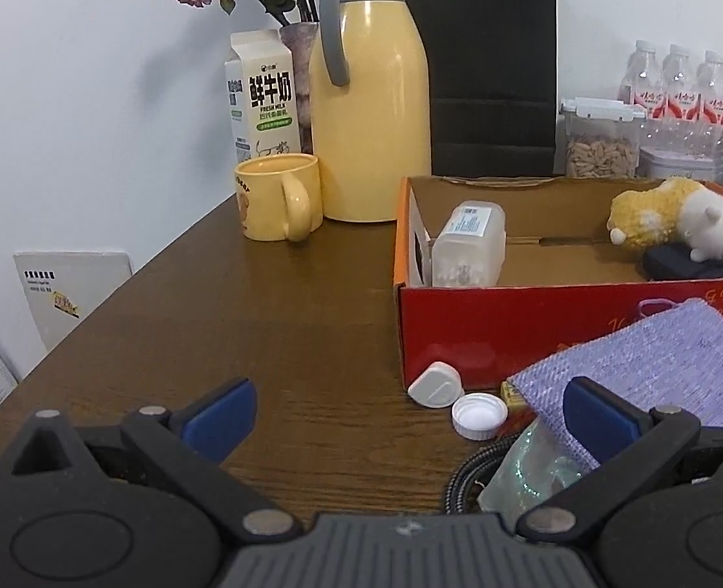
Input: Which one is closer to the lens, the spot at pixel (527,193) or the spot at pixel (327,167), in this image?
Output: Looks like the spot at pixel (527,193).
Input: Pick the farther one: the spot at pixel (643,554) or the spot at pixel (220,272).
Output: The farther one is the spot at pixel (220,272).
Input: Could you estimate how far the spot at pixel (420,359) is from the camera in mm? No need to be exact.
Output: About 267 mm from the camera.
